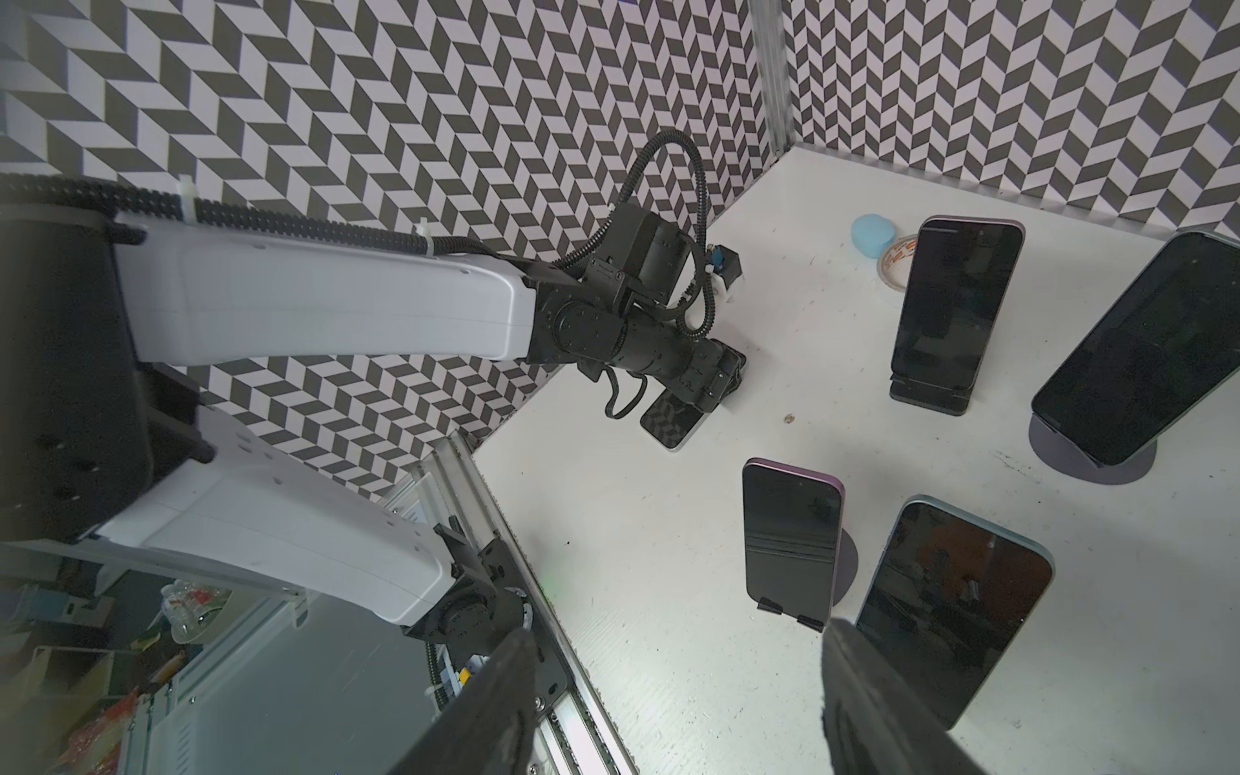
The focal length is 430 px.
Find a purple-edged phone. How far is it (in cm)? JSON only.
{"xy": [794, 498], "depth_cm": 29.8}
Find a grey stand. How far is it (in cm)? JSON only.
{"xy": [1061, 458], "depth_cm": 37.2}
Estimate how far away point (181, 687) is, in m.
0.598
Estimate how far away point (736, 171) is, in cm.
74.3
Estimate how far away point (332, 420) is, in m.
0.557
